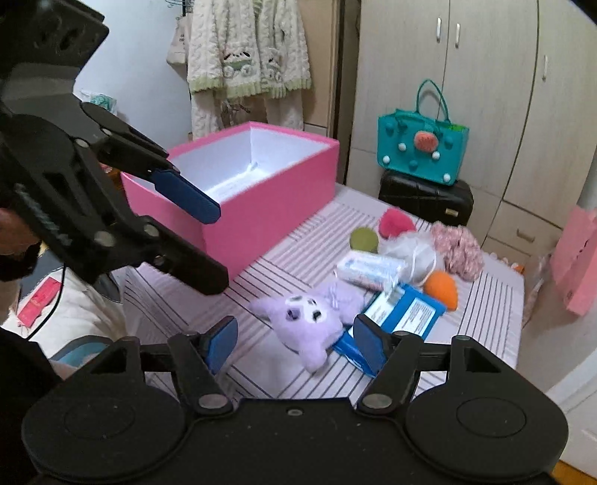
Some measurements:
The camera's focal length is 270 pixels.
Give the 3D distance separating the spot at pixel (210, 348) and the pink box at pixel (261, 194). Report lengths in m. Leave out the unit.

0.254

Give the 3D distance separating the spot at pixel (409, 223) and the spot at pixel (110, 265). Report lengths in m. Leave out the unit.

0.397

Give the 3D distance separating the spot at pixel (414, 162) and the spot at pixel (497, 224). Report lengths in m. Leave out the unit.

0.496

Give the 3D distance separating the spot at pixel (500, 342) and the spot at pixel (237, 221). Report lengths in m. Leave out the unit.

0.362

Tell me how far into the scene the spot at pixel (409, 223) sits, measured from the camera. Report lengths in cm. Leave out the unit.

39.7

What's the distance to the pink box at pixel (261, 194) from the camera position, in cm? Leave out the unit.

32.6

